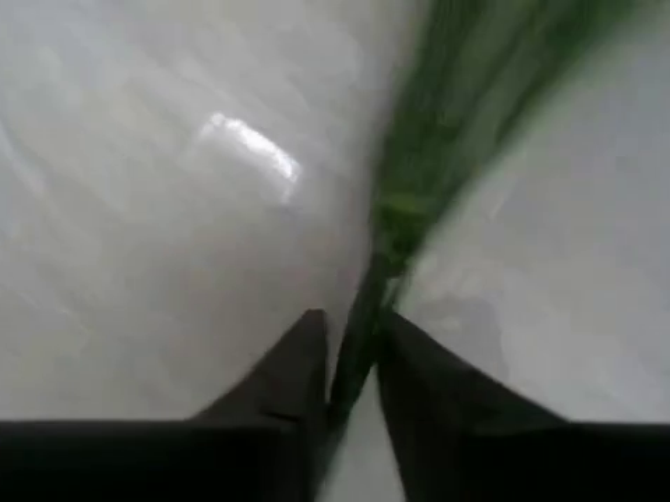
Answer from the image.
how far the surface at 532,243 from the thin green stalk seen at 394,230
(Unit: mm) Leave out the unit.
46
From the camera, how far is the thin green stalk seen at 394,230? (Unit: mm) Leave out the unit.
107
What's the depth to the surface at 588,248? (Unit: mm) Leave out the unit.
131
